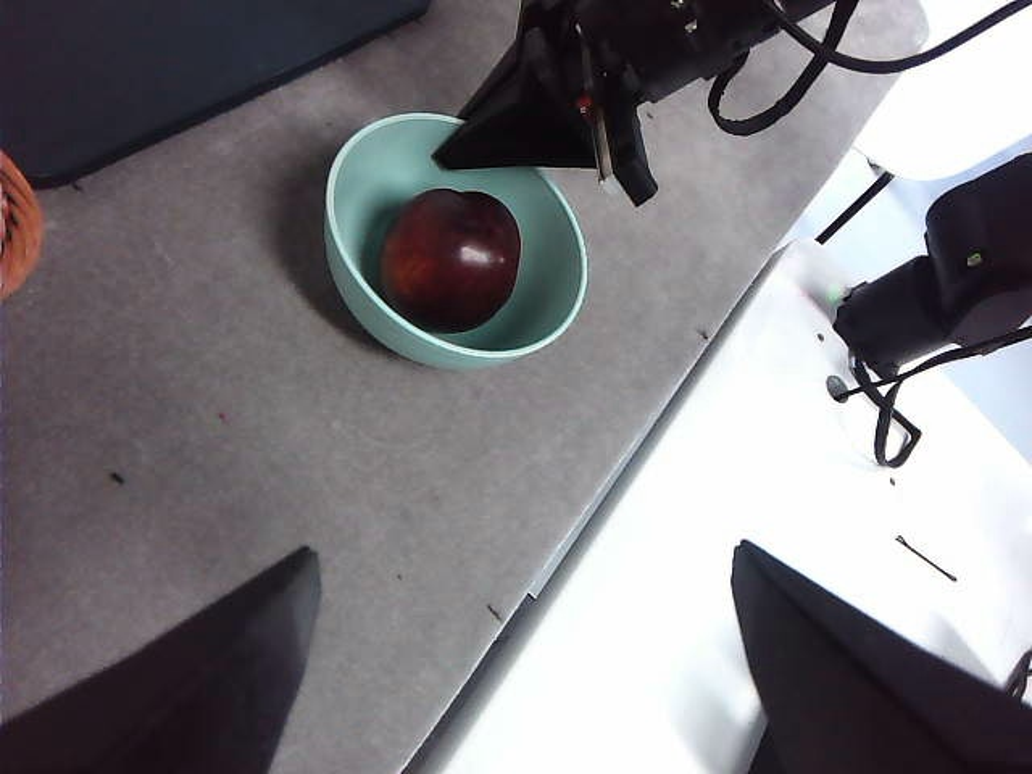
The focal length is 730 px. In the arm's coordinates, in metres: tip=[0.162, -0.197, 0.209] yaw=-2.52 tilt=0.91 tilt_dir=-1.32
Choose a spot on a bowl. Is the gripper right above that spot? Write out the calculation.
Bowl: at (358, 184)
Going straight down, the gripper lands at: (315, 676)
Offset right in the image ≈ -0.015 m (measured parallel to the ground, though from here the point appears right of the landing spot)
Offset up in the image ≈ 0.197 m
Image right, in the arm's axes = (cos(yaw), sin(yaw)) = (cos(-2.52), sin(-2.52)) = (-0.813, -0.582)
Image up, in the arm's axes = (-sin(yaw), cos(yaw)) = (0.582, -0.813)
Move = offset right * image right + offset up * image up = -0.015 * (-0.813, -0.582) + 0.197 * (0.582, -0.813) = (0.127, -0.151) m
New position = tip + move = (0.162, -0.197) + (0.127, -0.151) = (0.289, -0.348) m
Length of the move = sqrt(0.127^2 + (-0.151)^2) = 0.197 m
Lined up (within 0.02 m)? 0.197 >= 0.02, so no
